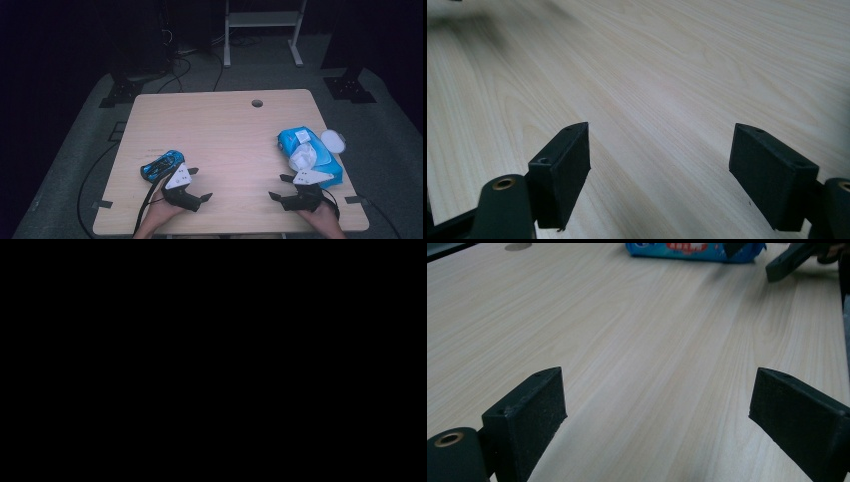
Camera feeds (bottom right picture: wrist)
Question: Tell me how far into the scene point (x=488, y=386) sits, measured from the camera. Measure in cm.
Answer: 18.8

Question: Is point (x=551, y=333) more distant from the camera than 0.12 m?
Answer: Yes

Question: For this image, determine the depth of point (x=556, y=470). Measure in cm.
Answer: 14.2

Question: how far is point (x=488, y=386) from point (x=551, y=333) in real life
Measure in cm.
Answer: 8.0

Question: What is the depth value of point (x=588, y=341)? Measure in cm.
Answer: 22.5

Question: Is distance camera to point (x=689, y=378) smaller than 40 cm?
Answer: Yes

